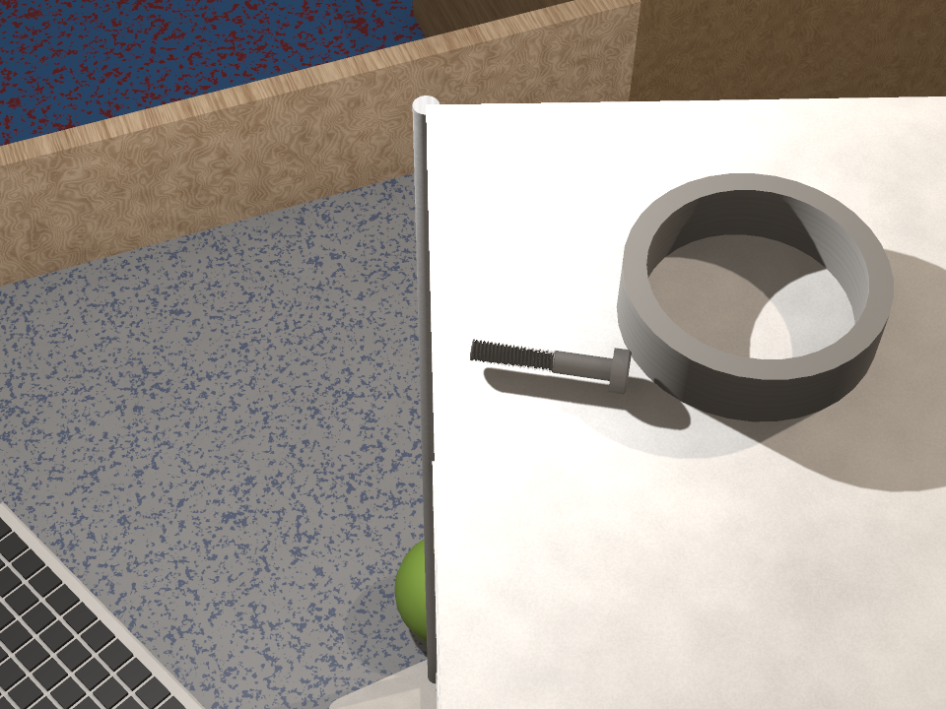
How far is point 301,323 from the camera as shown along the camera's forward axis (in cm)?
120.7

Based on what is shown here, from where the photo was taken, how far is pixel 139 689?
1.005m

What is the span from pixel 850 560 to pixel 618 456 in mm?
82

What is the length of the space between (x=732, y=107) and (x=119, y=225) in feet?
2.325

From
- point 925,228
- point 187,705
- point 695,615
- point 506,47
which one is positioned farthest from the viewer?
point 506,47

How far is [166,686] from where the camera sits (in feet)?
3.311

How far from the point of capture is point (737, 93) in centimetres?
206.1

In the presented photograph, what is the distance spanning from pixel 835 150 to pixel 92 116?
2.034 meters

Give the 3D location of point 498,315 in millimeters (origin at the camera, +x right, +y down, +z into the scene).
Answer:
(9, -14, 558)

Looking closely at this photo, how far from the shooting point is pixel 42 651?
40.16 inches

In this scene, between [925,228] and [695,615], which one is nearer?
[695,615]

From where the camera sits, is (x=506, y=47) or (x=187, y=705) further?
(x=506, y=47)

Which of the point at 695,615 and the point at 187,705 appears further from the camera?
the point at 187,705

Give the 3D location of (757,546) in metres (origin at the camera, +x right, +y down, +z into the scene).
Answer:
(0.091, 0.061, 0.503)

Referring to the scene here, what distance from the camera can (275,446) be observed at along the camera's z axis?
3.735 ft

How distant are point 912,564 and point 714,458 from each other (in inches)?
2.80

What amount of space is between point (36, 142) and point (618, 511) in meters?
0.764

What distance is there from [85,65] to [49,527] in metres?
1.606

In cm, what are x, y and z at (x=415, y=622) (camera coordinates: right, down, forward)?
(-3.7, 17.1, 100.3)

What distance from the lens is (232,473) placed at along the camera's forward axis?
3.689ft

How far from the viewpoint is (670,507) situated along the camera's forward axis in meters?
0.511

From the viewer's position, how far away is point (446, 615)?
1.596ft

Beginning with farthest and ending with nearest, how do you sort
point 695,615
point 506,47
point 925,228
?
1. point 506,47
2. point 925,228
3. point 695,615
